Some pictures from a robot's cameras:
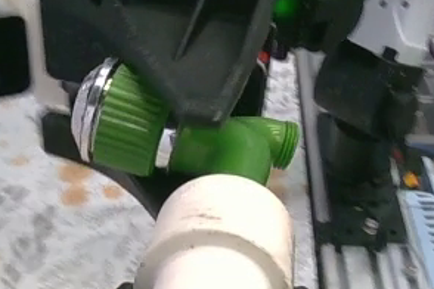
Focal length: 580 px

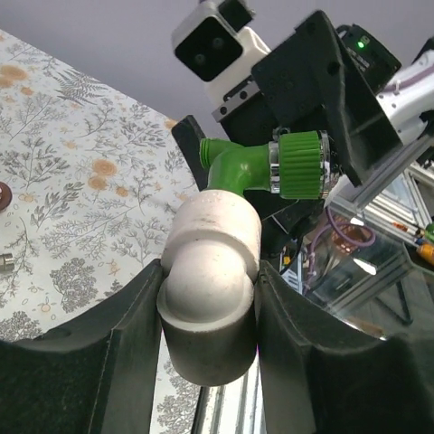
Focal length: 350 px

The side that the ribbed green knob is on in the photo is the right.
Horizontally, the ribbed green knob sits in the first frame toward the left.
